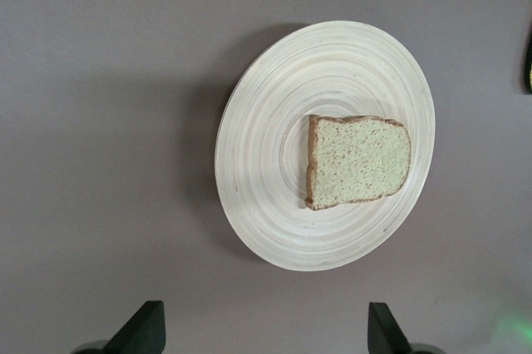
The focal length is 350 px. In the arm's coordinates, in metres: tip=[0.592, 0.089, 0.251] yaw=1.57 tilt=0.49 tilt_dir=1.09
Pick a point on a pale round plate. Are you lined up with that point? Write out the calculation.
Pale round plate: at (337, 68)
Where the gripper would land: (180, 187)
Error right in the image ≈ 0.188 m
Error up in the image ≈ 0.124 m
Image right, in the arm's axes = (cos(yaw), sin(yaw)) = (cos(1.57), sin(1.57)) = (0.001, 1.000)
Image up, in the arm's axes = (-sin(yaw), cos(yaw)) = (-1.000, 0.001)
Move = error right × image right + error up × image up = 0.188 × (0.001, 1.000) + 0.124 × (-1.000, 0.001) = (-0.124, 0.188) m
New position = tip + move = (0.592, 0.089) + (-0.124, 0.188) = (0.468, 0.277) m
Length of the move = √((-0.124)² + 0.188²) = 0.225 m
Lined up (within 0.02 m)? 0.225 ≥ 0.02, so no
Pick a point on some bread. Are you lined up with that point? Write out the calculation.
Bread: at (359, 153)
Where the gripper would land: (180, 187)
Error right in the image ≈ 0.219 m
Error up in the image ≈ 0.021 m
Image right, in the arm's axes = (cos(yaw), sin(yaw)) = (cos(1.57), sin(1.57)) = (0.001, 1.000)
Image up, in the arm's axes = (-sin(yaw), cos(yaw)) = (-1.000, 0.001)
Move = error right × image right + error up × image up = 0.219 × (0.001, 1.000) + 0.021 × (-1.000, 0.001) = (-0.021, 0.219) m
New position = tip + move = (0.592, 0.089) + (-0.021, 0.219) = (0.571, 0.308) m
Length of the move = √((-0.021)² + 0.219²) = 0.220 m
Lined up (within 0.02 m)? 0.220 ≥ 0.02, so no
